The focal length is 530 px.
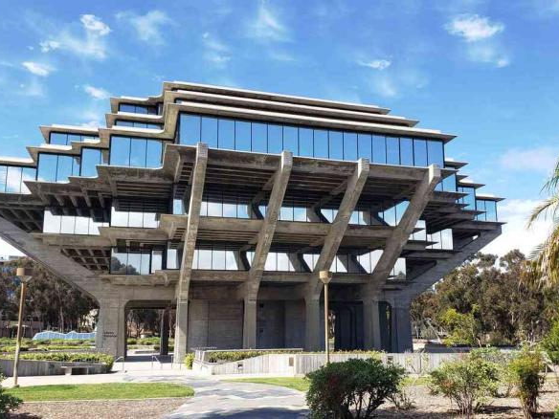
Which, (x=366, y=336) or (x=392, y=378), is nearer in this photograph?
(x=392, y=378)

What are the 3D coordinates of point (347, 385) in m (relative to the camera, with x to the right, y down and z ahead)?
(1.43, 3.70, 11.10)

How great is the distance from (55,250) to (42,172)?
7148mm

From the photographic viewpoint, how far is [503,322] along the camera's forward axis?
2553 inches

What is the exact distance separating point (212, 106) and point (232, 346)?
2219 centimetres

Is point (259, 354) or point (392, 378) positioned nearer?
point (392, 378)

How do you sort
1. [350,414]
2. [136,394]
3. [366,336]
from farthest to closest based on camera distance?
[366,336] > [136,394] > [350,414]

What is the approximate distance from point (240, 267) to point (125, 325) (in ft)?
40.8

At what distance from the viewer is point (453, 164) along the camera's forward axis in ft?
161

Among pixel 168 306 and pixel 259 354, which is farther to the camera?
pixel 168 306

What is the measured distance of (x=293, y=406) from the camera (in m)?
15.1

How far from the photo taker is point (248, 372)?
29.7m

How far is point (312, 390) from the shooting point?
1131 centimetres

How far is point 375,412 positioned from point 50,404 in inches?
378

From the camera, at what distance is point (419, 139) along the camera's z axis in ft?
130

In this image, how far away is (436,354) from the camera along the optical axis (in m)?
27.4

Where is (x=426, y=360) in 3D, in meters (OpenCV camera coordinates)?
(7.21, 7.40, 26.13)

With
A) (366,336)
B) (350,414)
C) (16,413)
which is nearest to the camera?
(350,414)

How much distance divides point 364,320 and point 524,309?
2585 centimetres

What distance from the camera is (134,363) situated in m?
40.4

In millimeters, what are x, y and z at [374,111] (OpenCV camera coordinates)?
(8436, -8698, 47056)

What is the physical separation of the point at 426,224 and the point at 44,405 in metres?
42.3

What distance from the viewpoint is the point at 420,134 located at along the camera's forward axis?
39320mm
